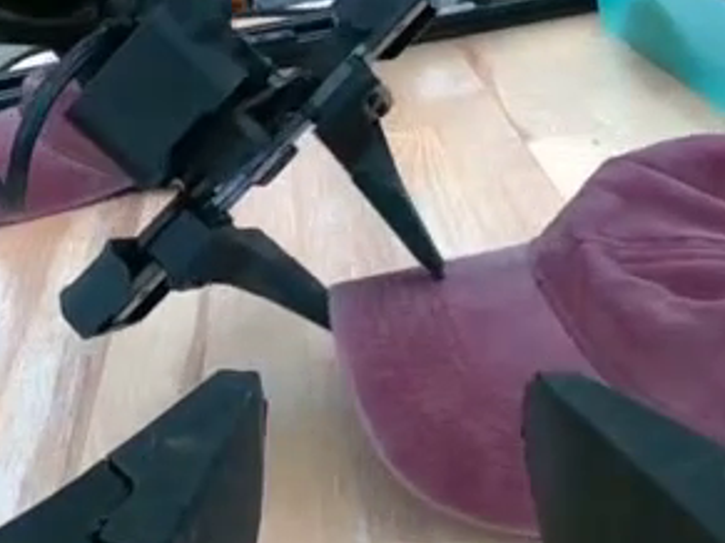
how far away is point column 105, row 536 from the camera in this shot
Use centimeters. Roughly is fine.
I'd estimate 6 centimeters.

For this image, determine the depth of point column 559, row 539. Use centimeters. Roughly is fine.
It's about 10 centimeters away.

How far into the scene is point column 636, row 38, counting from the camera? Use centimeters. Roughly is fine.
It's about 58 centimeters away.

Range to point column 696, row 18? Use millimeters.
It's roughly 492 millimeters from the lens.

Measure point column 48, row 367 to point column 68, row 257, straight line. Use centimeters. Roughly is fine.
It's about 10 centimeters.

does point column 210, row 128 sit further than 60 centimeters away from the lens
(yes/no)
No.

